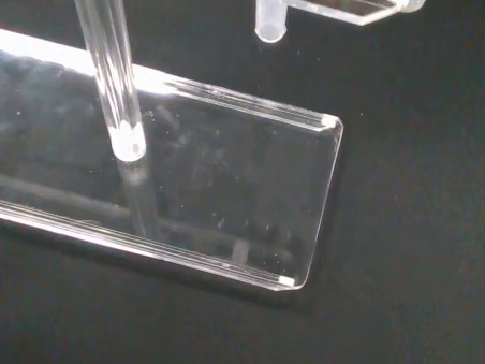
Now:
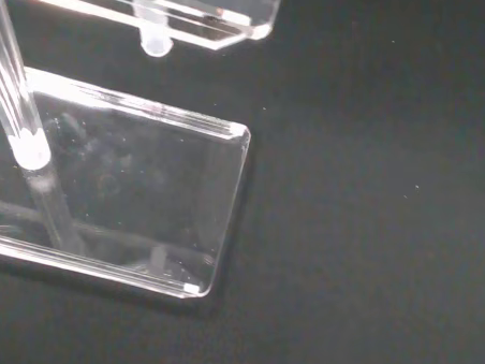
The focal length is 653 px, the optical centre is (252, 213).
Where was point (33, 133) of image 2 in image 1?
[132, 125]
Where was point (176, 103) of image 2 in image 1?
[267, 97]
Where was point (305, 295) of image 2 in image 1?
[403, 292]
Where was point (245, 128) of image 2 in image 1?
[337, 119]
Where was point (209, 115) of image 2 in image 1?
[301, 107]
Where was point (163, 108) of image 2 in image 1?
[255, 101]
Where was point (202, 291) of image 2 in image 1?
[297, 284]
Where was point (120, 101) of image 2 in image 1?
[213, 94]
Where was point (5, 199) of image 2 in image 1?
[102, 190]
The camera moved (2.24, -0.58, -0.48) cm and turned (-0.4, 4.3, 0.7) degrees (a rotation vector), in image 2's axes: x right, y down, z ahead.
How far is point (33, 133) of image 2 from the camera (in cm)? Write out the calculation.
In image 1: (132, 125)
Lens distortion: small
Corrected for the turn = (132, 125) rotated by (0.4, -4.3, -0.7) degrees = (79, 121)
Parallax in x = 79 - 33 = 46 px
Pixels from centre = 79 - 252 = -173 px
Depth = (focal length * move right - pixels from centre * move ahead) / parallax = (653 * 2.24 - (-173) * (-0.48)) / 46 = (1462.72 - 83.04) / 46 = 1379.68 / 46 = 30.0 cm
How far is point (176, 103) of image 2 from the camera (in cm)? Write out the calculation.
In image 1: (267, 97)
Lens distortion: small
Corrected for the turn = (267, 97) rotated by (0.4, -4.3, -0.7) degrees = (216, 92)
Parallax in x = 216 - 176 = 40 px
Pixels from centre = 216 - 252 = -36 px
Depth = (focal length * move right - pixels from centre * move ahead) / parallax = (653 * 2.24 - (-36) * (-0.48)) / 40 = (1462.72 - 17.28) / 40 = 1445.44 / 40 = 36.1 cm
